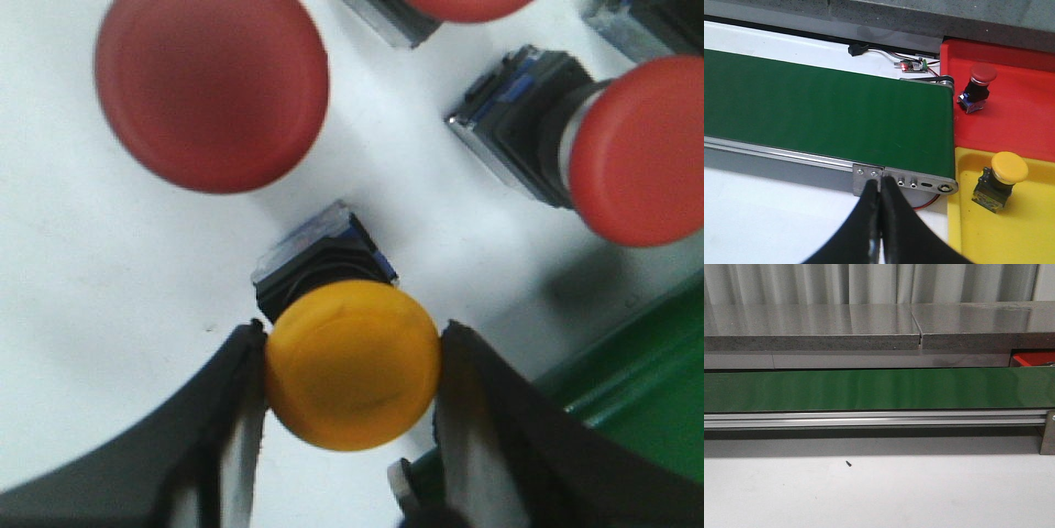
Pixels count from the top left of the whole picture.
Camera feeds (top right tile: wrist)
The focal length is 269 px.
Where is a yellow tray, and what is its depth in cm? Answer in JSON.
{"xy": [1028, 237], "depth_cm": 31.5}
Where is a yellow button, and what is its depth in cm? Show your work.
Position in the image: (1009, 168)
Edges: (1004, 151), (1015, 183)
Size in the image = √((1015 − 1004)² + (183 − 151)²) = 34 px
Actual size ≈ 3.6 cm
Depth = focal length × actual size / size in the image = 269 × 3.6 / 34 = 28.5 cm
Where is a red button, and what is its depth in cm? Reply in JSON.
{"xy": [981, 74], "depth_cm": 38.7}
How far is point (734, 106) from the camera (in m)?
0.331
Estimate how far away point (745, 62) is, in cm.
38.8
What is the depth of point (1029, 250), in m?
0.305
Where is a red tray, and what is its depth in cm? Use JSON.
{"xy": [1017, 126], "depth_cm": 42.7}
